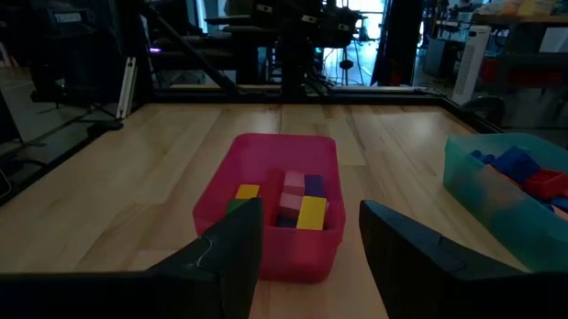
The extra depth of the spot at pixel (517,109) over the spot at pixel (75,148) is 250.0 centimeters.
The extra depth of the spot at pixel (535,203) over the spot at pixel (438,236) is 18.6 centimeters.
The extra depth of the spot at pixel (27,137) over the spot at pixel (239,123) is 196.0 centimeters.
Along the camera's viewing axis, the spot at pixel (319,186) is 36.8 centimeters out.
